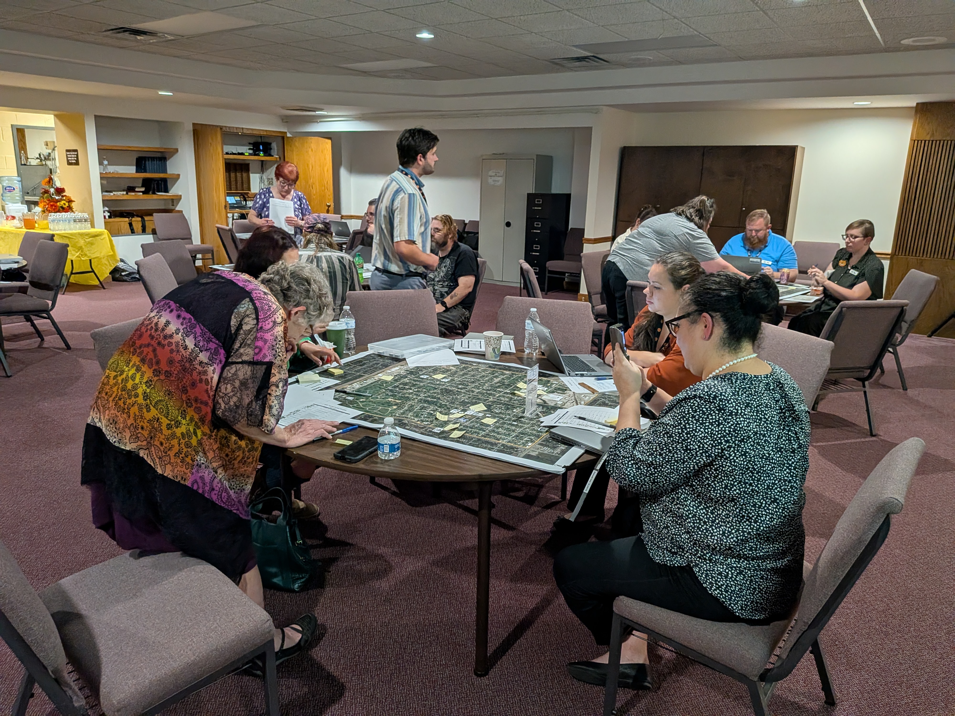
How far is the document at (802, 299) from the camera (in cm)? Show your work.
Edge pixels: (780, 298), (818, 298)
Physical size ≈ 28.1 cm
Size in the image = 818 - 780 = 38 px
Focal length ≈ 660 px
Distance = focal length × physical size / size in the image = 660 × 28.1 / 38 = 488.1 cm
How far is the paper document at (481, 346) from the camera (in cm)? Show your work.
Edge pixels: (453, 345), (514, 346)
Physical size ≈ 28.5 cm
Size in the image = √((514 - 453)² + (346 - 345)²) = 61 px
Distance = focal length × physical size / size in the image = 660 × 28.5 / 61 = 308.4 cm
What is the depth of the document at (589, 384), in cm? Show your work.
Edge pixels: (559, 378), (617, 390)
Physical size ≈ 24.9 cm
Size in the image = √((617 - 559)² + (390 - 378)²) = 59 px
Distance = focal length × physical size / size in the image = 660 × 24.9 / 59 = 278.5 cm
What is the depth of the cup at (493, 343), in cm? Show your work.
Edge pixels: (493, 330), (493, 360)
Physical size ≈ 13.5 cm
Size in the image = 360 - 330 = 30 px
Distance = focal length × physical size / size in the image = 660 × 13.5 / 30 = 297.0 cm
